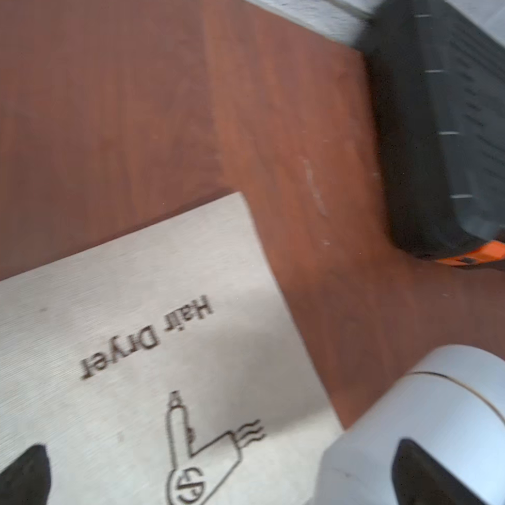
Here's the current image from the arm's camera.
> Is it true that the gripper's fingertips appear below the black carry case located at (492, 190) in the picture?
Yes.
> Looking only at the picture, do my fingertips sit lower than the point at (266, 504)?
No.
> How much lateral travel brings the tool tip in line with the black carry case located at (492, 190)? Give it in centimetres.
Right: 24.2 cm.
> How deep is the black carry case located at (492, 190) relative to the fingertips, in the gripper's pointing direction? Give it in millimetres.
242 mm.
